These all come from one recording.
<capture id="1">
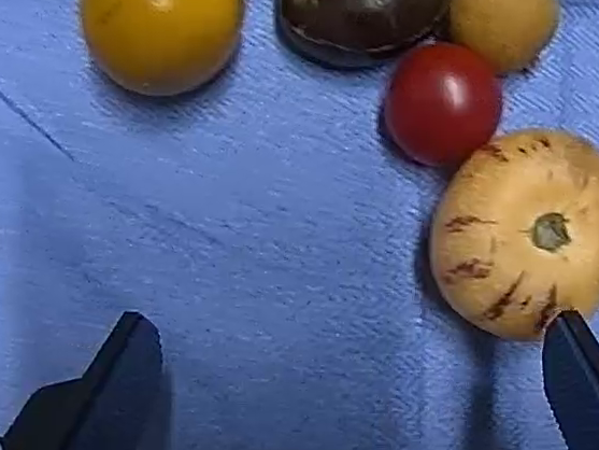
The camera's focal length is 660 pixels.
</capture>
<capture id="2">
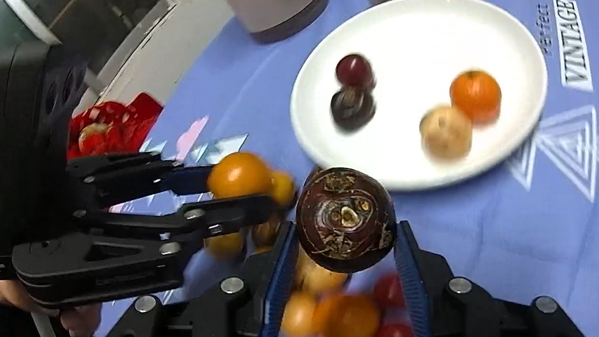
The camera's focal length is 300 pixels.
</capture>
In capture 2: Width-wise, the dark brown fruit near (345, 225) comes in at 0.039 m.
